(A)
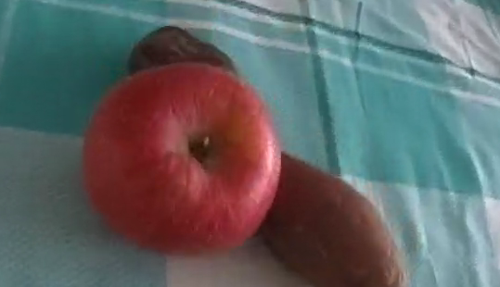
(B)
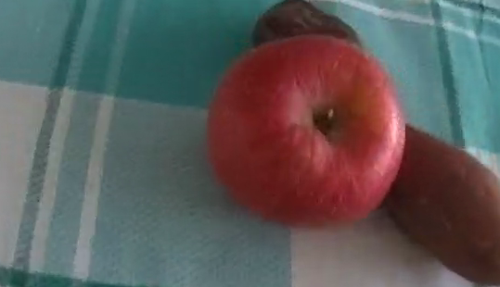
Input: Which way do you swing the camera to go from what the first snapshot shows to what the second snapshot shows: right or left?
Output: left
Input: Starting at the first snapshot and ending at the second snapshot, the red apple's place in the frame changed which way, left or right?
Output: right
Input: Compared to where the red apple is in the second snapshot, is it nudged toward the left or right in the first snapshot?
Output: left
